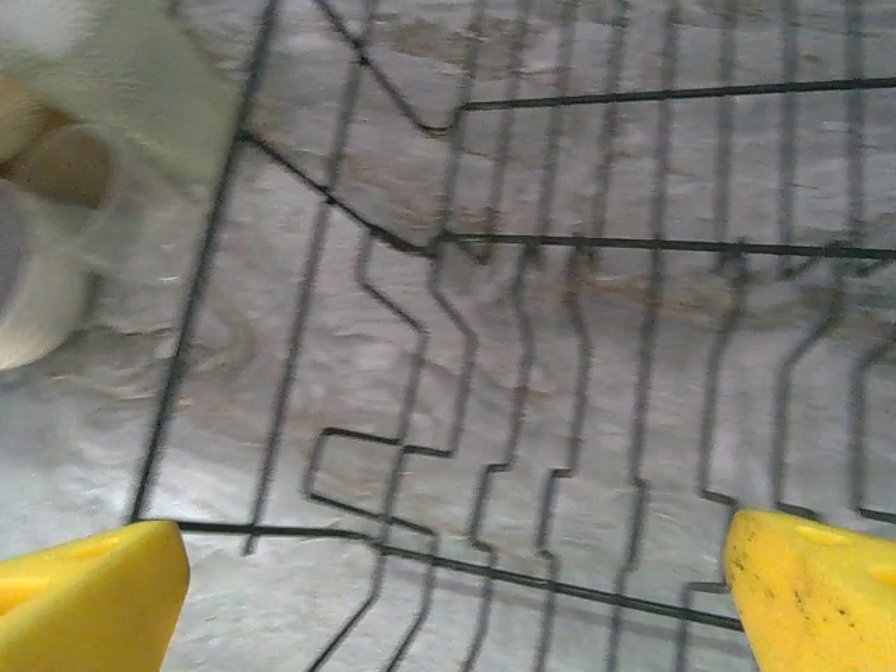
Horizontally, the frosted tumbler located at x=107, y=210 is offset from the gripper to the left.
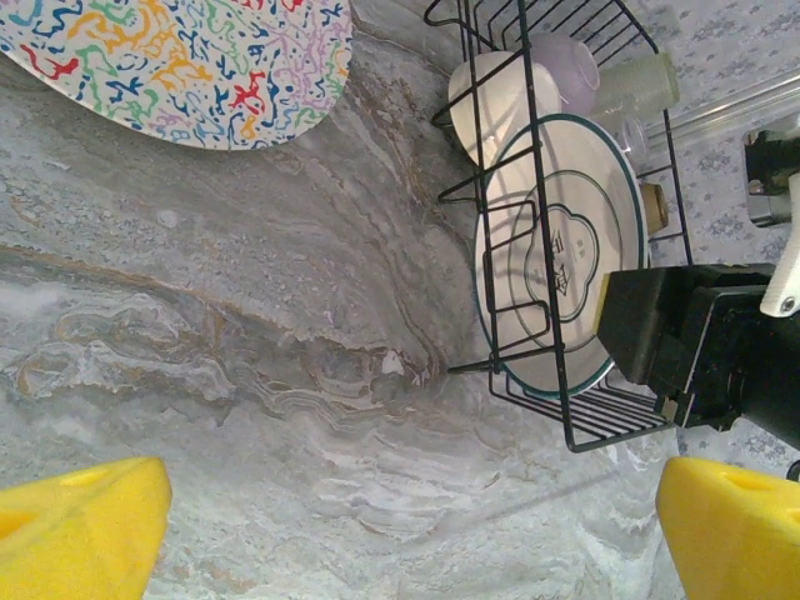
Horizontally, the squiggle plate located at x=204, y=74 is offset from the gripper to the left.
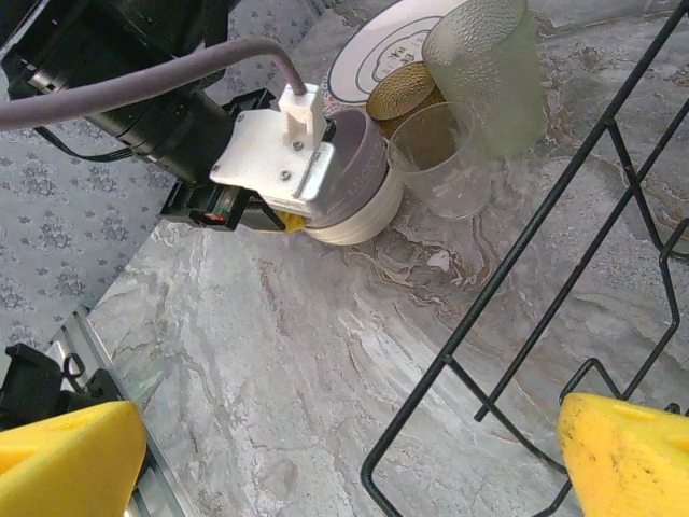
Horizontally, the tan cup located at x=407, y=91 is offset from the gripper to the right.
